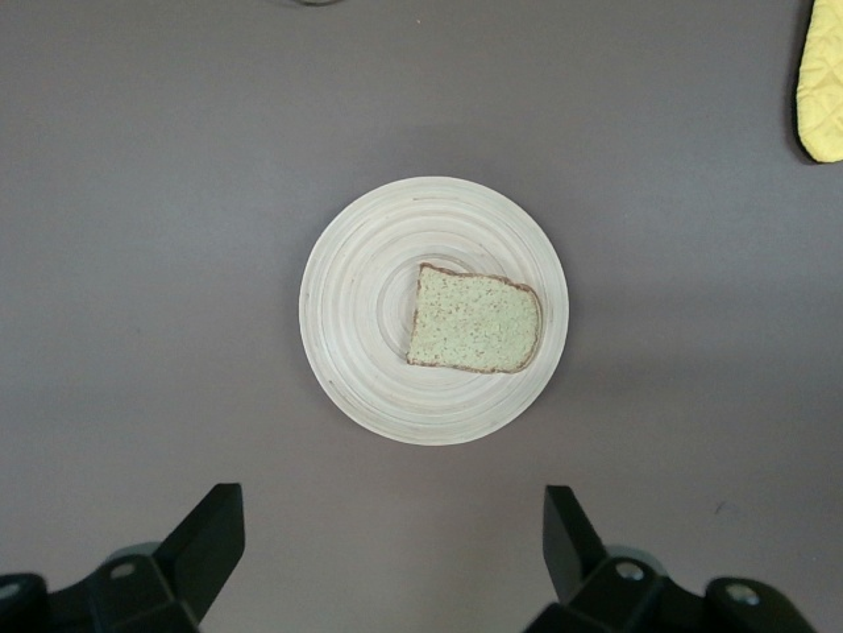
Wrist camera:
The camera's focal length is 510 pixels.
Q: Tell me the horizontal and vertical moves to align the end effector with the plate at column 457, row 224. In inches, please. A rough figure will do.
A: right 2 / up 5
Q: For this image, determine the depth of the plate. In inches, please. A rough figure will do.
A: 22
